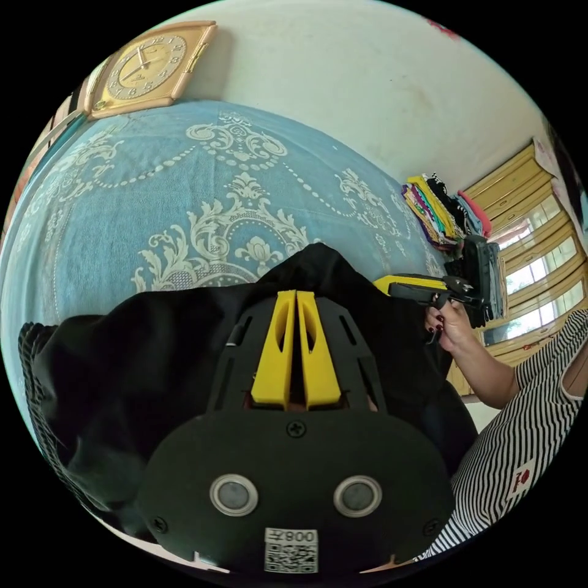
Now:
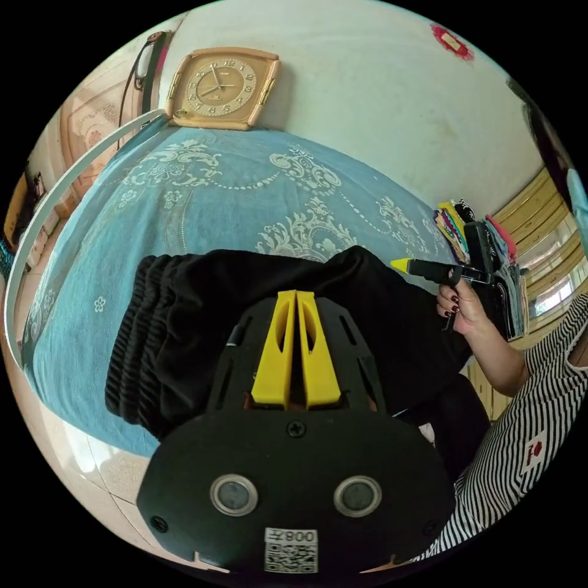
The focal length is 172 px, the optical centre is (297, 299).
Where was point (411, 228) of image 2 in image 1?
[380, 206]
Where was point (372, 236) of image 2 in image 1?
[329, 222]
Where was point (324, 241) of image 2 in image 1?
[250, 243]
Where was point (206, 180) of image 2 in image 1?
[92, 182]
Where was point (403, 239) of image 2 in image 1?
[372, 221]
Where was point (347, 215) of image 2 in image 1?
[293, 196]
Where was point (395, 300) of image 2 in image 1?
[368, 322]
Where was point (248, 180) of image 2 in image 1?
[144, 167]
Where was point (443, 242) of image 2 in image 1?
[414, 220]
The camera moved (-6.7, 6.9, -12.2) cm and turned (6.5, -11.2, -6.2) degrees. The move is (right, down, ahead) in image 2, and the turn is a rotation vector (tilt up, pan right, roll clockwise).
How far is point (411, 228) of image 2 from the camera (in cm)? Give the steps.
Match in image 1: (380, 206)
Lens distortion: too large to triangulate
Depth by eye: about 57.0 cm
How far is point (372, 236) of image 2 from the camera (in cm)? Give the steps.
Match in image 1: (329, 222)
Lens distortion: too large to triangulate
Depth by eye: about 42.0 cm
